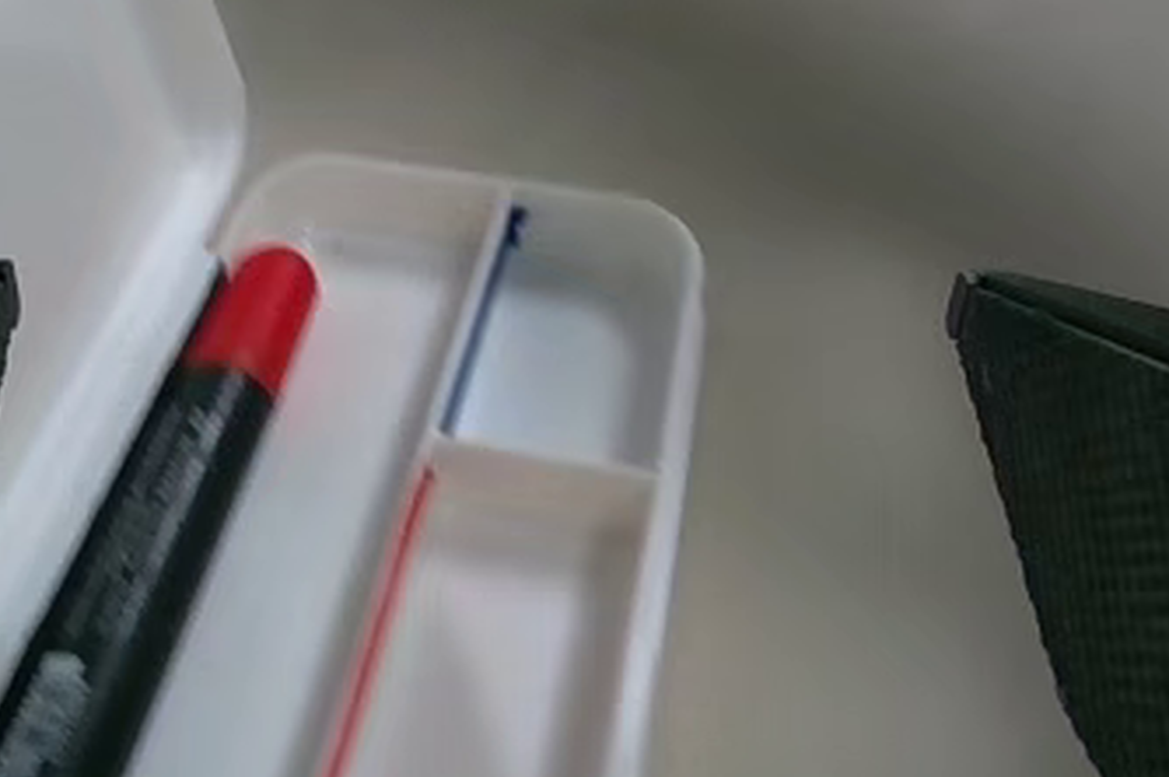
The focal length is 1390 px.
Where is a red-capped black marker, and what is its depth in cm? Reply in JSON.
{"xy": [43, 775], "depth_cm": 18.4}
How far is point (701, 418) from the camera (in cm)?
23.8
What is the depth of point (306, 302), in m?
0.254
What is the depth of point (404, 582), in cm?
21.9
